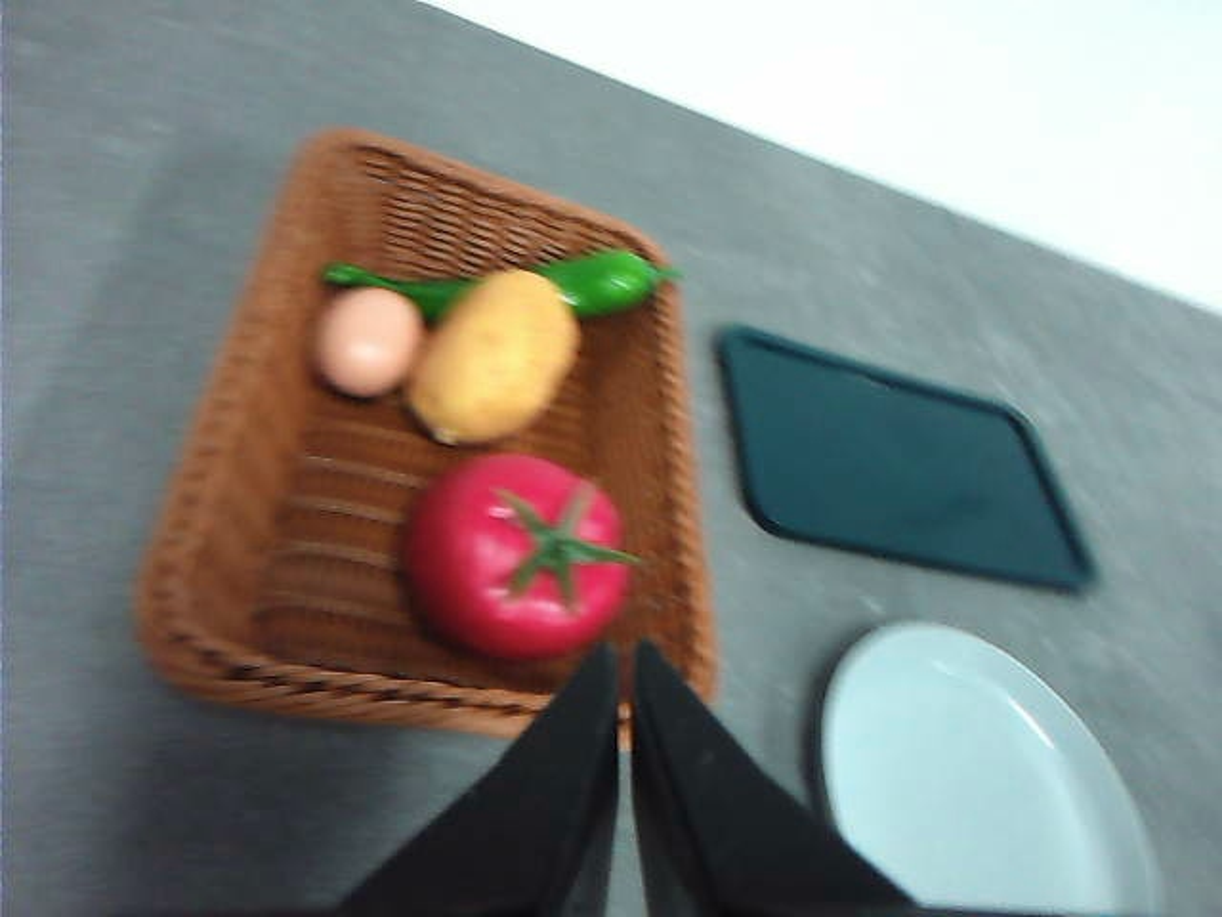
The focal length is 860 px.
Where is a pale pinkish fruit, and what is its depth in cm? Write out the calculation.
Position in the image: (369, 337)
Edge pixels: (340, 392), (389, 293)
Size in pixels = √((389 - 340)² + (392 - 293)²) = 110 px
True size ≈ 4.9 cm
Depth = focal length × true size / size in pixels = 860 × 4.9 / 110 = 38.3 cm
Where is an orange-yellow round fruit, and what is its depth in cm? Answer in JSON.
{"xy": [491, 358], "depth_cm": 36.4}
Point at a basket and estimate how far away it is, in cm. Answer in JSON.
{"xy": [210, 495], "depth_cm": 28.4}
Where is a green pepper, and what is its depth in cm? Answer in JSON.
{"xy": [575, 281], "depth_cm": 44.0}
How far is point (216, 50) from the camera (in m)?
0.518
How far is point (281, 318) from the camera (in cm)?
34.4
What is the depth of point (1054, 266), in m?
0.885
